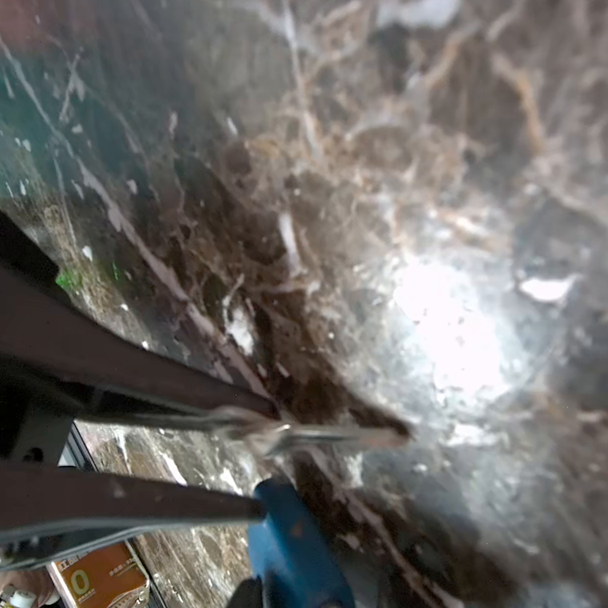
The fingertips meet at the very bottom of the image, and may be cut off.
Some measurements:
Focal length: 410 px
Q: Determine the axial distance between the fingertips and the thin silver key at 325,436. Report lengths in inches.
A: 0.5 in
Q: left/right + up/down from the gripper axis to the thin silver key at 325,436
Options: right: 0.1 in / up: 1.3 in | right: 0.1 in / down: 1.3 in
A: right: 0.1 in / up: 1.3 in
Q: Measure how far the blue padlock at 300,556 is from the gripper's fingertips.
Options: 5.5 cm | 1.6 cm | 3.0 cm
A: 1.6 cm
